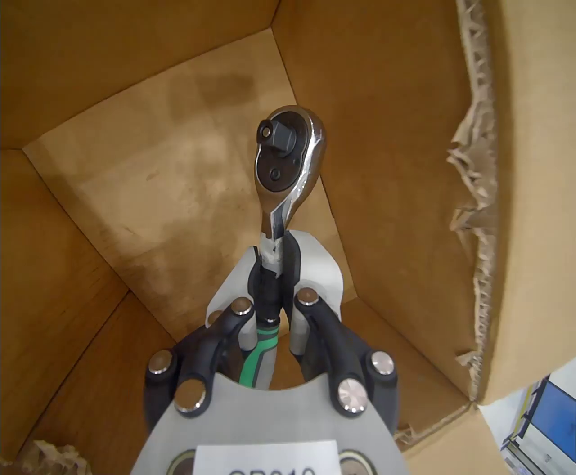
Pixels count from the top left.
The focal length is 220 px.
- shallower of the ratchet wrench at pixel (x=288, y=148) and the bare box floor at pixel (x=170, y=179): The ratchet wrench.
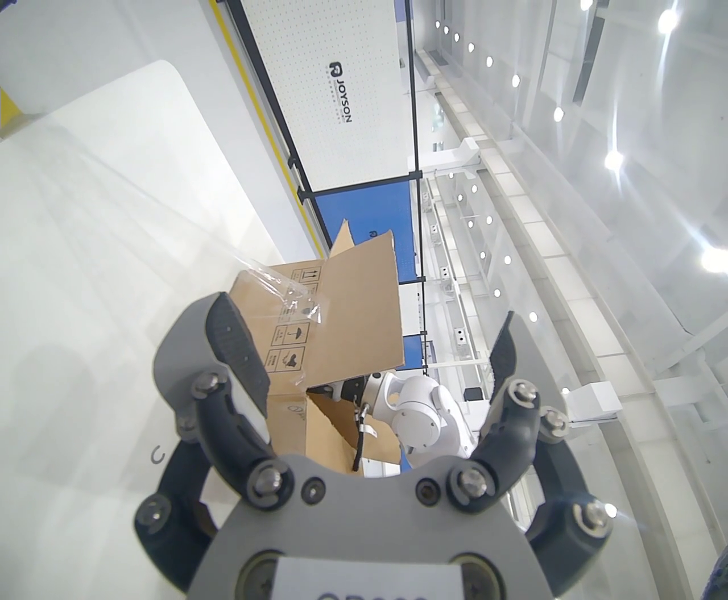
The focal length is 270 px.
- shallower of the point at (x=493, y=228) and the box at pixel (x=352, y=306): The box at pixel (x=352, y=306).
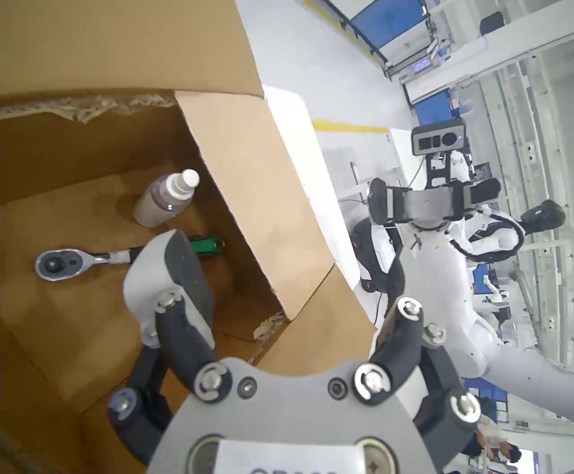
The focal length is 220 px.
- shallower of the ratchet wrench at pixel (x=58, y=264) and the point at (x=464, y=75): The ratchet wrench at pixel (x=58, y=264).
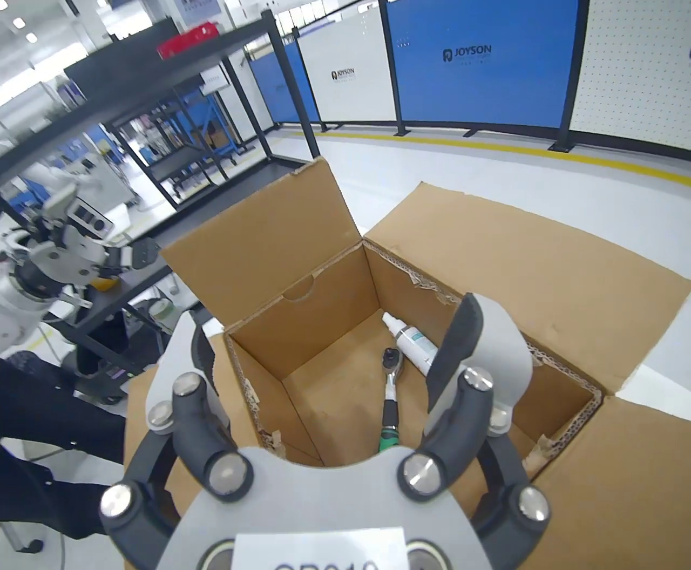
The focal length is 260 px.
- shallower of the point at (x=331, y=183) and the point at (x=616, y=387): The point at (x=616, y=387).
